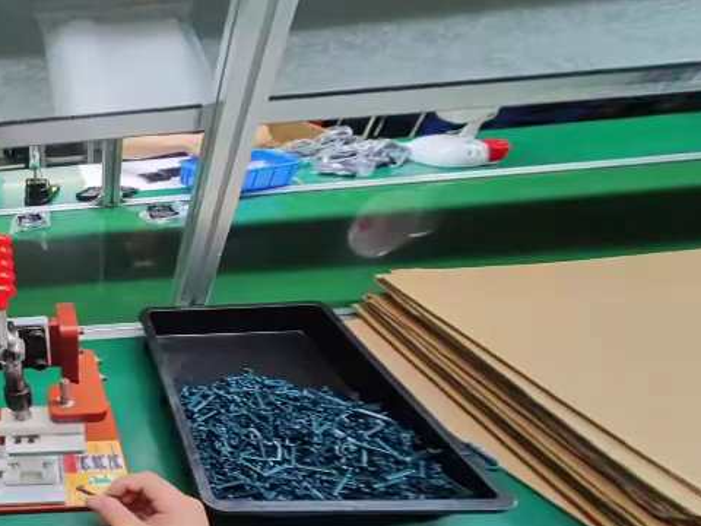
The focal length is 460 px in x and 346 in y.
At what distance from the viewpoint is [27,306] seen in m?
1.026

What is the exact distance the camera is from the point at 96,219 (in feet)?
3.863

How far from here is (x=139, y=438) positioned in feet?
1.630

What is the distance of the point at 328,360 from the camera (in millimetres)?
726
